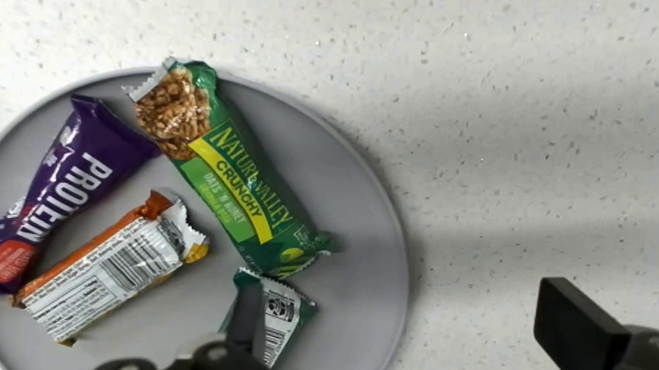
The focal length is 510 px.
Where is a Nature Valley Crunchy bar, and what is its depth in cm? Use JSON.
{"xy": [200, 134], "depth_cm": 24.8}
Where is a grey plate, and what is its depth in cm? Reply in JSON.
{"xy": [354, 283], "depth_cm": 31.5}
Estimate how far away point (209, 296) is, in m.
0.319
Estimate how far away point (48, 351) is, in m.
0.333
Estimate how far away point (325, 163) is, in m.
0.281
